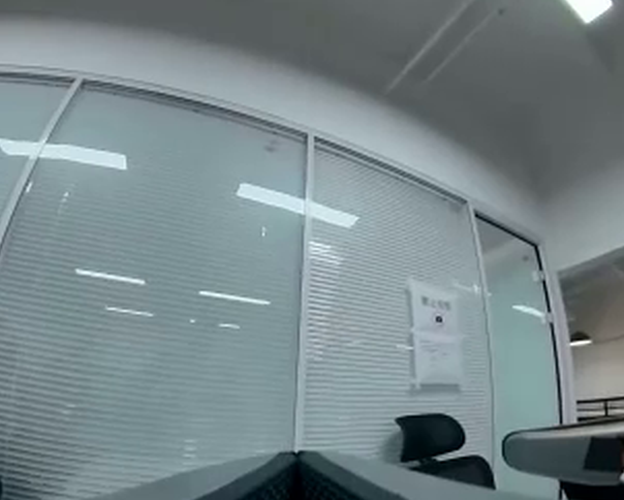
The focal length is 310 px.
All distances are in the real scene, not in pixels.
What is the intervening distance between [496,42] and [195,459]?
3.051 meters

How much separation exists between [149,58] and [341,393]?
1.733 metres

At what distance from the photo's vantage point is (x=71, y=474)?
0.602m

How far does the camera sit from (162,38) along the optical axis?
4.649ft

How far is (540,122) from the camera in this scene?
2460 millimetres

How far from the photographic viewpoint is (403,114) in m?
2.038

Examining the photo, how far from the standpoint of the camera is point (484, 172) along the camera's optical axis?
2.254 m

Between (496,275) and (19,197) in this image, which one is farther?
(496,275)

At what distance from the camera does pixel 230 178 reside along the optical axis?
124.0 cm

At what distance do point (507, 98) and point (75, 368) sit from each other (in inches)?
129.26

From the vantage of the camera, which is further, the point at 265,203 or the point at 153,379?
the point at 265,203

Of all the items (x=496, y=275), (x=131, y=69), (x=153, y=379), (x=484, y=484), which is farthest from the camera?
(x=496, y=275)

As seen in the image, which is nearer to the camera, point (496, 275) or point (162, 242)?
point (162, 242)

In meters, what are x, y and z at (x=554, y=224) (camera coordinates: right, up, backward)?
(2.086, 0.290, -2.345)

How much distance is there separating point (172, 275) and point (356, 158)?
43.11 inches

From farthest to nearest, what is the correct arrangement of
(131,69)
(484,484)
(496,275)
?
(496,275)
(131,69)
(484,484)

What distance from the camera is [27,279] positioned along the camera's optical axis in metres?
0.770

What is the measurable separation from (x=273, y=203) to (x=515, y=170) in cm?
245.6

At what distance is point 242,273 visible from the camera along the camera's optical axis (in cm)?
109.5

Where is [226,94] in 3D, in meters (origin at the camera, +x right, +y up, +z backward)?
(-0.399, 0.756, -1.422)

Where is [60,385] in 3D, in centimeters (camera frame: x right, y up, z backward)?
(-74.0, -37.1, -69.9)

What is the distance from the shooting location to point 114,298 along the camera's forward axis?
87.3 centimetres

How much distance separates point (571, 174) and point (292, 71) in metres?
2.436
